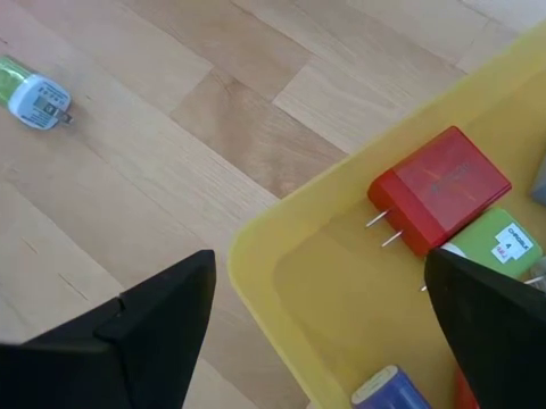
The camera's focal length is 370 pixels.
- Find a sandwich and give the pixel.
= can't see any sandwich
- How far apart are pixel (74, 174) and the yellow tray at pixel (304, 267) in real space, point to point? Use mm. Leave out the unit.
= 152
